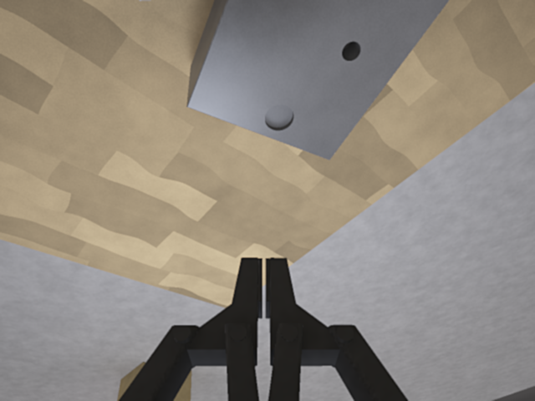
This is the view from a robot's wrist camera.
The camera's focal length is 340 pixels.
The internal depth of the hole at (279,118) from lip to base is 3 mm.
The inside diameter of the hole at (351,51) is 9 mm.
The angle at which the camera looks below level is 46 deg.
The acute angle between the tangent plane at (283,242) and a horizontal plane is 0 deg.
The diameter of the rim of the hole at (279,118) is 15 mm.
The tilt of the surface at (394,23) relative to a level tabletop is 0 deg.
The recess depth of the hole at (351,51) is 15 mm.
